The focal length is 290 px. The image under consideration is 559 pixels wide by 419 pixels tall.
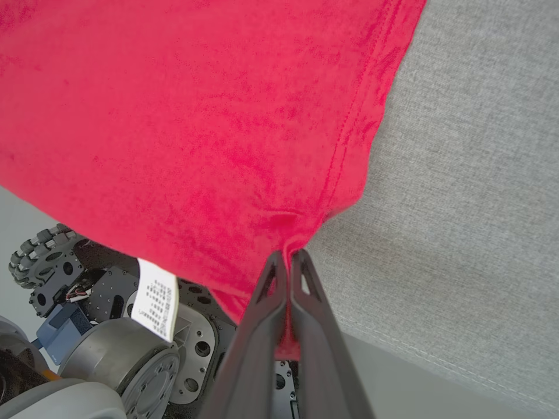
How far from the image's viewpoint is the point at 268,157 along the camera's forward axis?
0.145 meters

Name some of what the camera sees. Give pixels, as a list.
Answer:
- wheel (43, 253)

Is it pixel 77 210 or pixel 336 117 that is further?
pixel 77 210

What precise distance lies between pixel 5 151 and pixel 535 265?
1.041 ft

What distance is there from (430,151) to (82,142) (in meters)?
0.196

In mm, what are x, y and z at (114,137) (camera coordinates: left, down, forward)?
(97, -43, 168)

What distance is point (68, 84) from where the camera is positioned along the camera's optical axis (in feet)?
0.566

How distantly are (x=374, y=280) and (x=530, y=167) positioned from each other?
3.54 inches

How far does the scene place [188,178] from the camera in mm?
158

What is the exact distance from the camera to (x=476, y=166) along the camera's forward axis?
0.436ft

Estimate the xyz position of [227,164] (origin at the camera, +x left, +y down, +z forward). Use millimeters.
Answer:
(28, -23, 152)

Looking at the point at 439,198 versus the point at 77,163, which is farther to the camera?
the point at 77,163

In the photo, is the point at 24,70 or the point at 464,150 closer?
the point at 464,150

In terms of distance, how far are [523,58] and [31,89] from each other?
10.78 inches

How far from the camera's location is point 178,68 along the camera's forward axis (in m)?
0.154

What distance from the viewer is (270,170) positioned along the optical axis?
0.475ft

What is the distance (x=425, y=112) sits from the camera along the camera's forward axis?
136 mm

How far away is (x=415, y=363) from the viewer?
0.512ft
